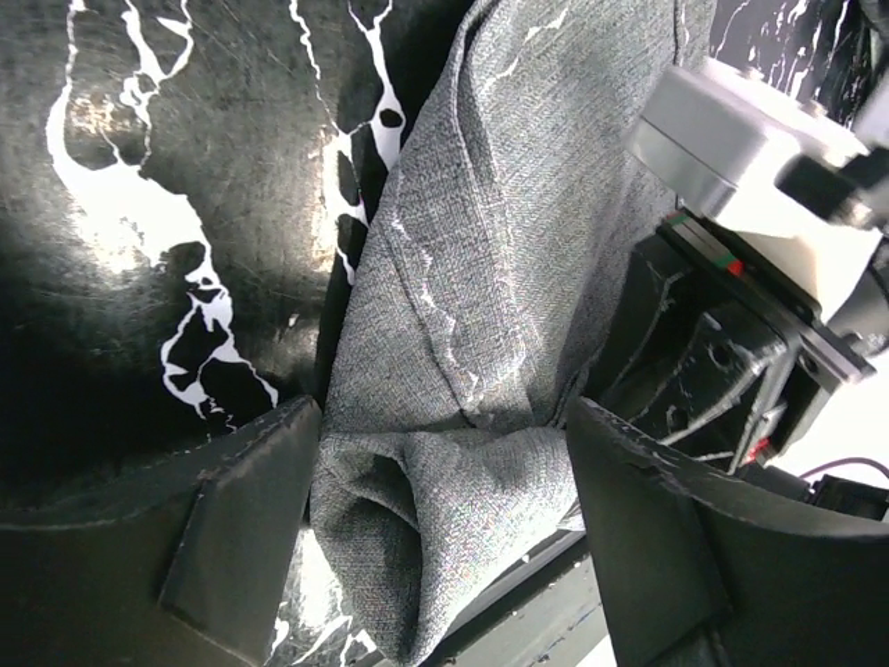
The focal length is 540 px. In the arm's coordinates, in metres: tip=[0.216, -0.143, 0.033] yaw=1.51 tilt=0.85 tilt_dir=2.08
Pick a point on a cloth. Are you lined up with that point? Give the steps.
Cloth: pixel (517, 204)
Spot straight below the gripper: (407, 389)
Offset right in the image ≈ 0.052 m
Offset up in the image ≈ 0.045 m
Image right, in the arm's axes = (cos(yaw), sin(yaw)) = (cos(1.51), sin(1.51)) = (0.061, 0.998)
Image up, in the arm's axes = (-sin(yaw), cos(yaw)) = (-0.998, 0.061)
Move = offset right · image right + offset up · image up = 0.052 · (0.061, 0.998) + 0.045 · (-0.998, 0.061) = (-0.042, 0.055) m
Target = tip + move = (0.216, -0.143) + (-0.042, 0.055) = (0.174, -0.088) m
Distance to move = √((-0.042)² + 0.055²) = 0.069 m
Lined up (within 0.02 m)? 0.069 ≥ 0.02, so no
